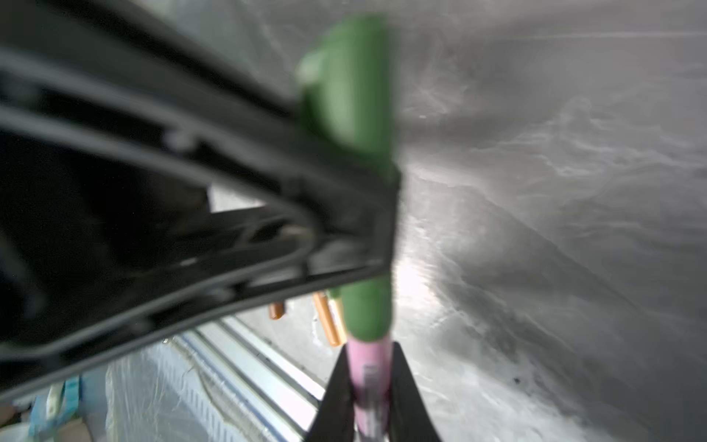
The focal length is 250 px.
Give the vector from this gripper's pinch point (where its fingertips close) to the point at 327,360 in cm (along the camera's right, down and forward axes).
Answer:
(-2.8, 4.6, 7.9)

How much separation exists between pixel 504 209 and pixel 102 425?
74.0 centimetres

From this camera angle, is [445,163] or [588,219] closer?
[588,219]

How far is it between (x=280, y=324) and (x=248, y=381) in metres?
0.072

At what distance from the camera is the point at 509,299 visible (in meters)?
0.114

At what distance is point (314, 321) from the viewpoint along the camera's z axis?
17.8 centimetres

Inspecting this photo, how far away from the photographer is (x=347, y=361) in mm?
80

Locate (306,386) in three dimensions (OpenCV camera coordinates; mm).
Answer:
(-47, 120, 183)

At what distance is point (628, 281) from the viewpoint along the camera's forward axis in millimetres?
94

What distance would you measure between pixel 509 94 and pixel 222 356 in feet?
1.000

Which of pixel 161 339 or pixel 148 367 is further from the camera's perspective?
pixel 148 367

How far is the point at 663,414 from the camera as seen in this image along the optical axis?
3.55 inches

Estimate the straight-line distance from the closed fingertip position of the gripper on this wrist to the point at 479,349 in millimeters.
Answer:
62

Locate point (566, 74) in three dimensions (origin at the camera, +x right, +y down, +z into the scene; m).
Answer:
(0.080, -0.053, 0.101)

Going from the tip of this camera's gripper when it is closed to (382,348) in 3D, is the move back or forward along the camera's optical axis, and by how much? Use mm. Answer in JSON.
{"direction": "back", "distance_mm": 32}

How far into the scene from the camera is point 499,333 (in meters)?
0.117

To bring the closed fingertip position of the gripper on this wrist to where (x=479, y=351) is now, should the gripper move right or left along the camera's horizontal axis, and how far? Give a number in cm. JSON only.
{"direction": "right", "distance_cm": 5.4}

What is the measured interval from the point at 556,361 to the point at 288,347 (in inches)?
6.83

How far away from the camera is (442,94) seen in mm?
126

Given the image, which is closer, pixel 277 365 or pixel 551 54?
pixel 551 54

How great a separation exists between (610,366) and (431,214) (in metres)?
0.090

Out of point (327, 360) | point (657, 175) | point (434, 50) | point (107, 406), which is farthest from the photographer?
point (107, 406)

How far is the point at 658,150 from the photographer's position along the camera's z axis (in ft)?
0.289

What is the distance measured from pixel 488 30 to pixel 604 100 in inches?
2.20

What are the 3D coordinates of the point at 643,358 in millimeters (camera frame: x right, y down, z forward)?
(102, 51, 92)

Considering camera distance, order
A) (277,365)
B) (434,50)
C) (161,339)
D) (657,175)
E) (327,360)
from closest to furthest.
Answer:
1. (161,339)
2. (657,175)
3. (434,50)
4. (327,360)
5. (277,365)

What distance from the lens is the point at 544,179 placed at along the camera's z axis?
106 mm
